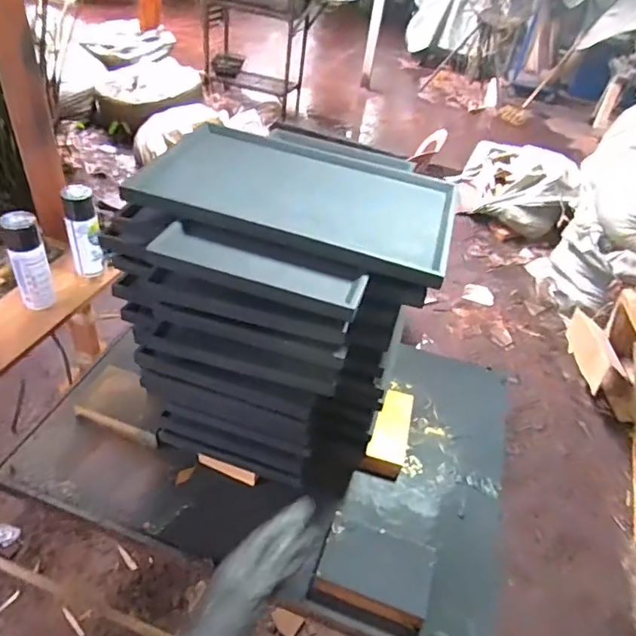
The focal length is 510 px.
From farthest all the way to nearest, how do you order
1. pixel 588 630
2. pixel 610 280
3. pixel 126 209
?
pixel 610 280 > pixel 588 630 > pixel 126 209

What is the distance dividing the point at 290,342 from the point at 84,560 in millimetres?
1272

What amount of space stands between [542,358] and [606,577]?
1.04m

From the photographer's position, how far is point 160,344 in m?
0.65

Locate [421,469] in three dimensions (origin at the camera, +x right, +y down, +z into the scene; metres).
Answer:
(0.189, 0.277, 0.922)

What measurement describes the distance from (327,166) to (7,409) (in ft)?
5.16

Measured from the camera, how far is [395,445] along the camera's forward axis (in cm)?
93.8

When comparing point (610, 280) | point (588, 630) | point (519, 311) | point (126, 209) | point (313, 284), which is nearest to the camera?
point (313, 284)

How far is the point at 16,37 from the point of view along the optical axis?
95.5cm

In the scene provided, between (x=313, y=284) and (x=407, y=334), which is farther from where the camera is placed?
(x=407, y=334)

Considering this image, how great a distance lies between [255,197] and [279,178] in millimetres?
60

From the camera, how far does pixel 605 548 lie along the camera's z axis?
1649 millimetres

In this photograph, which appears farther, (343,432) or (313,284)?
(343,432)

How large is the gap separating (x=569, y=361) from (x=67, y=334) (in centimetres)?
215.3

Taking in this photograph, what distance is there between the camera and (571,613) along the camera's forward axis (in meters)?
1.56

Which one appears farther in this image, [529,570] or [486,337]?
[486,337]

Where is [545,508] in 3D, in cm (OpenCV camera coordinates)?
(79.2, 66.1, 175.7)

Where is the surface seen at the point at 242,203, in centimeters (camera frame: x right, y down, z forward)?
(-9.6, -14.5, 63.8)

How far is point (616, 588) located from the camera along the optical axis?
1.57 m

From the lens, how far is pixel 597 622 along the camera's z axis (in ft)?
5.03

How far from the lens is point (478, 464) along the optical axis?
0.94m

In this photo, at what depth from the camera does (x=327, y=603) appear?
28.53 inches

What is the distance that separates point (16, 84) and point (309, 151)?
26.53 inches
